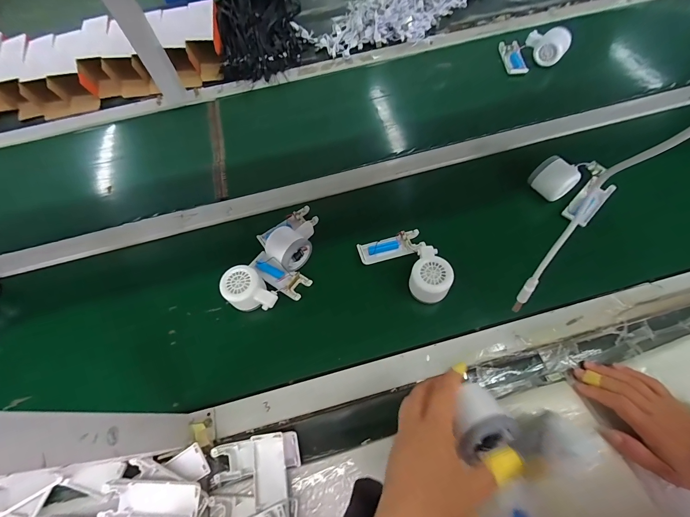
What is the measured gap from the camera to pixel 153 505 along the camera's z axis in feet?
1.196

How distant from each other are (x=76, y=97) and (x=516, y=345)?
1029 millimetres

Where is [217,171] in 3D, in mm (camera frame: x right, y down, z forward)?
(-254, -172, 637)

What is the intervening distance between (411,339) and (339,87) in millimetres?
585

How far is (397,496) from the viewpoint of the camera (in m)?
0.240

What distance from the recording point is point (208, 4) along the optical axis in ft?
2.616

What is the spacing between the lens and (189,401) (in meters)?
0.459

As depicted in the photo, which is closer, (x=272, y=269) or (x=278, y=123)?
(x=272, y=269)

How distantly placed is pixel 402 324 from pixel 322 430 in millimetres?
237

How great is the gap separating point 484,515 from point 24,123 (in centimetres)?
116.1

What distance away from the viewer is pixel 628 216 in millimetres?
989

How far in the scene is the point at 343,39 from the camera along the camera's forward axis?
76.3 cm

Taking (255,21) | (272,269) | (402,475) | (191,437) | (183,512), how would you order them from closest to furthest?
(402,475)
(183,512)
(191,437)
(272,269)
(255,21)

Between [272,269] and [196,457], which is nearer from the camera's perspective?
[196,457]

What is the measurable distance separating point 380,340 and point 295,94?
1.880ft

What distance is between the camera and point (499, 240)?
601 millimetres

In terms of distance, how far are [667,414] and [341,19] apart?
97.3 centimetres

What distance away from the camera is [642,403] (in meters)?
0.381

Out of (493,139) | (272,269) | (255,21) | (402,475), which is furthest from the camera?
(255,21)

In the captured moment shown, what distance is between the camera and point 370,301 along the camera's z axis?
1.964 ft

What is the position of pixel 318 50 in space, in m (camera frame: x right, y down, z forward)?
(-0.065, -0.509, 0.783)

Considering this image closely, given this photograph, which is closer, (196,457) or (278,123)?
(196,457)

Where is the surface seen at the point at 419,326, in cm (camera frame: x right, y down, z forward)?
(13.3, 12.2, 57.0)
